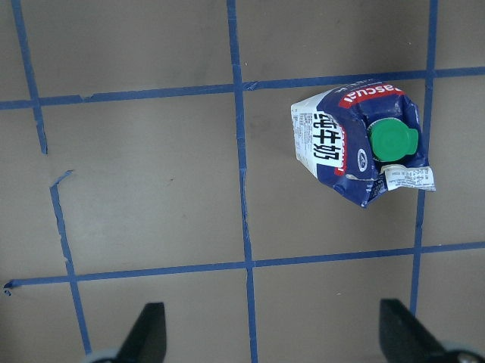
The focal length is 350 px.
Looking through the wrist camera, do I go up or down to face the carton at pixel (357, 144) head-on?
up
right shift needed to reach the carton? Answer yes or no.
yes
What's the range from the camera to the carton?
27.3 centimeters
